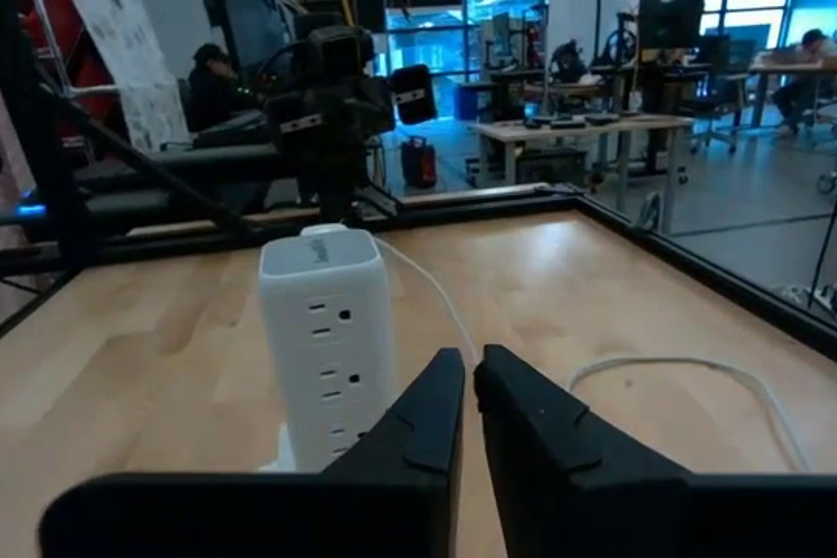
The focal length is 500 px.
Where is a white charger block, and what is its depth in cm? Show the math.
Pixel: (324, 293)
Endpoints: (272, 351), (393, 344)
Apparent span = √((393 - 272)² + (351 - 344)²) = 121 px
Real span ≈ 5.8 cm
Depth = focal length × real span / apparent span = 500 × 5.8 / 121 = 24.0 cm
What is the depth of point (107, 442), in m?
0.356
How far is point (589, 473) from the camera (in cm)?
5.7
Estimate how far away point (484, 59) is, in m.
4.714
